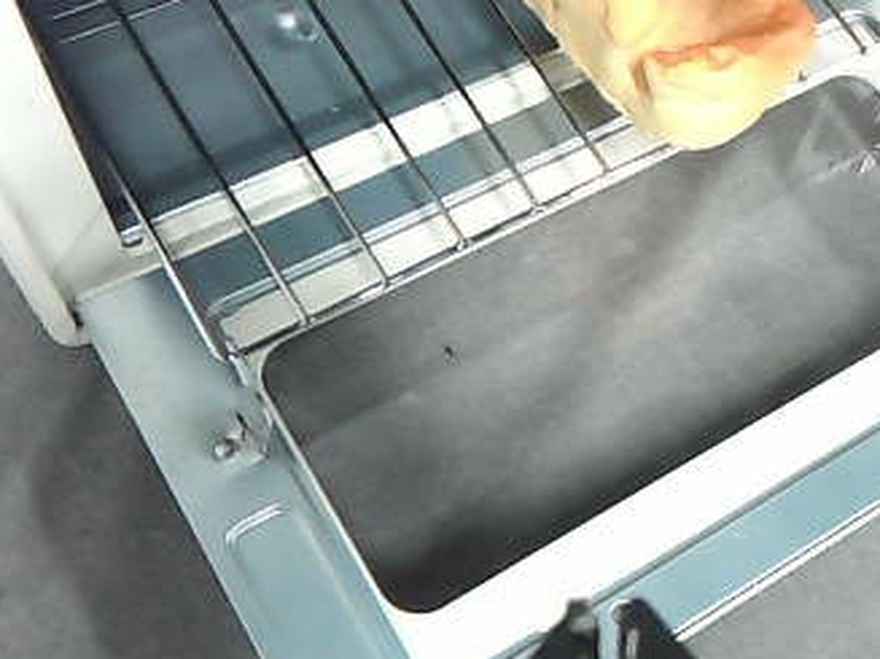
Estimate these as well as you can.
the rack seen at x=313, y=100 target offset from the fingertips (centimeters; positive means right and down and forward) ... [-9.6, -0.8, 28.3]
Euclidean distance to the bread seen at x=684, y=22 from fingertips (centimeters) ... 21.2
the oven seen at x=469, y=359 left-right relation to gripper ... left
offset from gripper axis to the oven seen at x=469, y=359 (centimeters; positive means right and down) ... [-4.6, 7.0]
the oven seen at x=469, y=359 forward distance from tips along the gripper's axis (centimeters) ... 25.1
